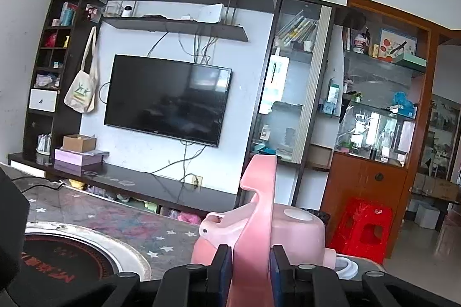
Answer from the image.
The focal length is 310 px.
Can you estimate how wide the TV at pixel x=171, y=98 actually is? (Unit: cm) 61.0
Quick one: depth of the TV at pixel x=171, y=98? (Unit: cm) 236.6
